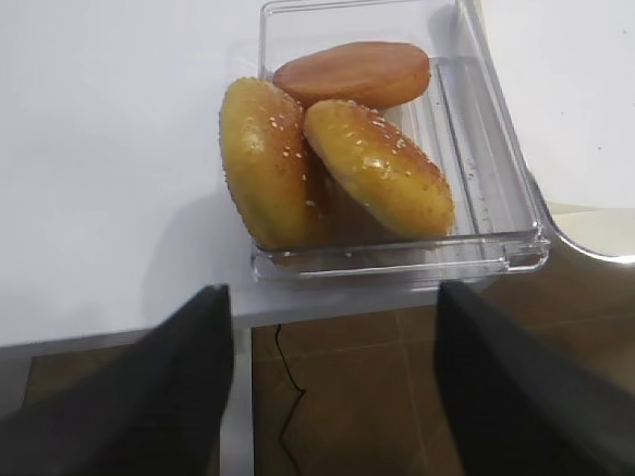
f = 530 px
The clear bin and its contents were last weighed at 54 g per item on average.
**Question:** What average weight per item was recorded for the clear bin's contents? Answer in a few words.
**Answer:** 54 g

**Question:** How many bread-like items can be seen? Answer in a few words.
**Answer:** Three items

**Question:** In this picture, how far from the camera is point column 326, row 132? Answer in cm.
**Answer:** 22.6 cm

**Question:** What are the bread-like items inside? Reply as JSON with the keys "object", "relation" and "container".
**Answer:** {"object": "bread-like items", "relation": "in", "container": "clear plastic bin"}

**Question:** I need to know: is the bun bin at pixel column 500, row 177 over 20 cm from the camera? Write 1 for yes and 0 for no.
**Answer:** 1

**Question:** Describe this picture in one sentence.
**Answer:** A clear plastic bin holding bread-like buns sits on a white surface above a brown area, with two blurry dark gripper fingers at the bottom of the view.

